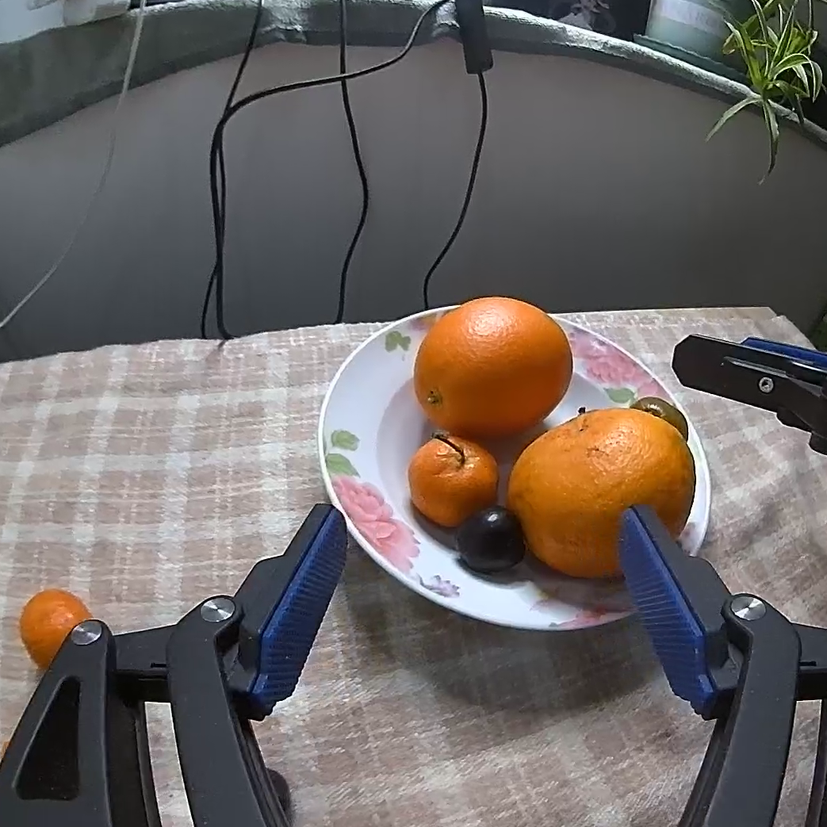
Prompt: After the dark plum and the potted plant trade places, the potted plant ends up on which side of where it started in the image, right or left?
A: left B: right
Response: A: left

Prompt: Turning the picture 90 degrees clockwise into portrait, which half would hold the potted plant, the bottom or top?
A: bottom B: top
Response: A: bottom

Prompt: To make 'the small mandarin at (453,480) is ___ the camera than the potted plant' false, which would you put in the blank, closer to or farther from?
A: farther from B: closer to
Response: A: farther from

